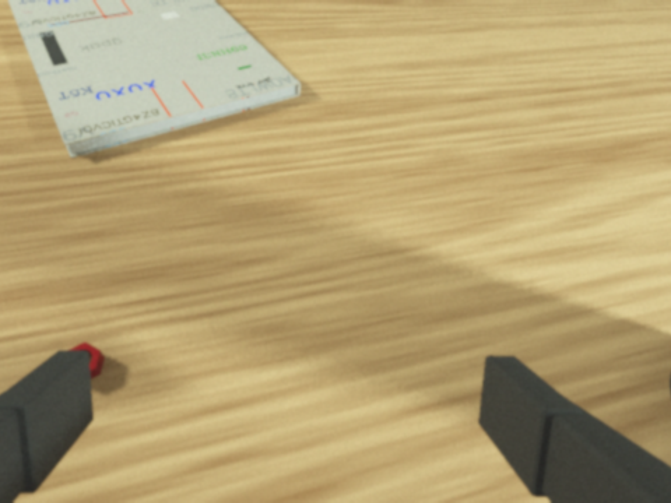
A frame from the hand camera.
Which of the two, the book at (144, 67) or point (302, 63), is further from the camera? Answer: point (302, 63)
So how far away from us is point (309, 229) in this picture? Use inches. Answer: That's 8.5 in.
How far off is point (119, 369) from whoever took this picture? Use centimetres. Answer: I'd estimate 15.7 cm.
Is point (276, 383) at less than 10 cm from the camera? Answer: No.
